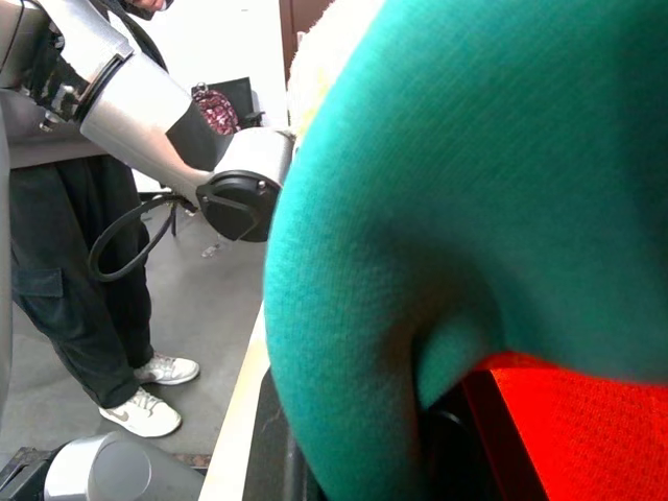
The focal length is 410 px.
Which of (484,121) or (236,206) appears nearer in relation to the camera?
(484,121)

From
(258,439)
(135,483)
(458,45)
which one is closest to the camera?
(458,45)

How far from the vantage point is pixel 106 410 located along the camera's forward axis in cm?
103.1

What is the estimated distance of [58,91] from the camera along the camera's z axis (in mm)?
240

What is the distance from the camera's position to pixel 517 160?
0.146 feet

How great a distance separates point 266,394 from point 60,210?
3.110 ft

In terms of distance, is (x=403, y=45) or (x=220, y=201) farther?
(x=220, y=201)

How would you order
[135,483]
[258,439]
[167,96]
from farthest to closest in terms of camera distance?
[135,483] > [167,96] > [258,439]

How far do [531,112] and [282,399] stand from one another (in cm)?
4.5

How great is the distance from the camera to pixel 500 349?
6.2 centimetres

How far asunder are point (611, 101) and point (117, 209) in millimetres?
1033

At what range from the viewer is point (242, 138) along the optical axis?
0.964 feet

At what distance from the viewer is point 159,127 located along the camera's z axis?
0.847ft

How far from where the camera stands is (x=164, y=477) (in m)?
0.40

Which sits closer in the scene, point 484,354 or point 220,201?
point 484,354

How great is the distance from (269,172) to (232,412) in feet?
0.67

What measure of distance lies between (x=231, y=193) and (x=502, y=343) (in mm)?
235

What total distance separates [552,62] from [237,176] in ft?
0.81

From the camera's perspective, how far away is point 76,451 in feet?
1.10

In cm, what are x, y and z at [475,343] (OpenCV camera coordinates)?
(2.1, 1.4, 5.9)

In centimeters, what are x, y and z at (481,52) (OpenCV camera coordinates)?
(1.5, -2.0, 4.1)

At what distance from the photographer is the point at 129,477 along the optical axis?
36.1cm

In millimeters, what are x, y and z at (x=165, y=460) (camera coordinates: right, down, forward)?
(-163, 211, 407)
